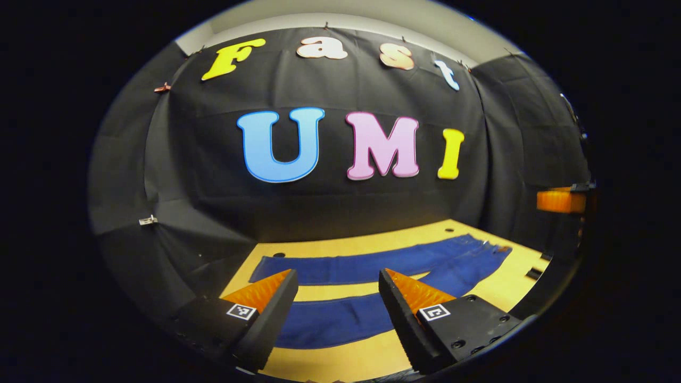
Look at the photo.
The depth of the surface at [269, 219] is 63.9 centimeters.
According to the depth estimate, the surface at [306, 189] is 60.9 centimeters from the camera.
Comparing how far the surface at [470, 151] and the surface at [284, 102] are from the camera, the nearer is the surface at [284, 102].
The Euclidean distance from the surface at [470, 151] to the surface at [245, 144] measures 115.5 centimeters.
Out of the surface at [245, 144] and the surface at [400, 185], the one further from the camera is the surface at [400, 185].
